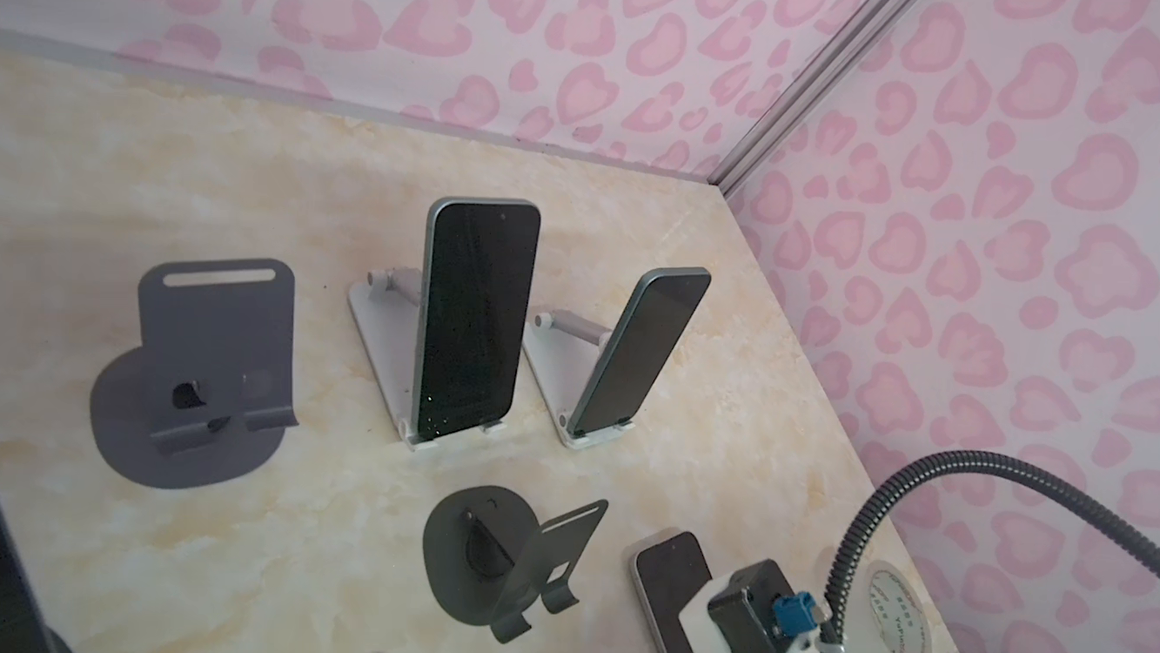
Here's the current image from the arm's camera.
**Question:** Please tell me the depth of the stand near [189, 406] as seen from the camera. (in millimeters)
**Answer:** 274

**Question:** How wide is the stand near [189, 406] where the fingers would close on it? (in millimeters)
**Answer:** 105

